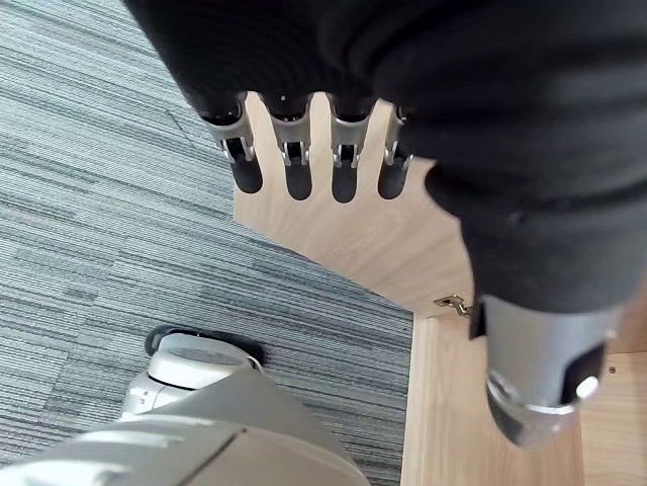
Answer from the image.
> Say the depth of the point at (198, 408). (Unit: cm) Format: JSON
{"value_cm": 14.3}
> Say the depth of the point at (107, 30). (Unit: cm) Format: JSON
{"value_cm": 68.5}
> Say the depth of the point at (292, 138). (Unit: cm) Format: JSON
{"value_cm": 13.7}
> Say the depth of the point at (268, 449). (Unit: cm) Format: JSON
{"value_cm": 12.0}
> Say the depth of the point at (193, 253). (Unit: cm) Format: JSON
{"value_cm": 57.4}
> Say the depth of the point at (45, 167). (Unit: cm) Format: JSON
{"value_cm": 54.9}
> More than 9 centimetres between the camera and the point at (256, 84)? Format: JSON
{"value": false}
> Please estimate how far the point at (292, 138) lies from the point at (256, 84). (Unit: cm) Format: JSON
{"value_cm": 6.8}
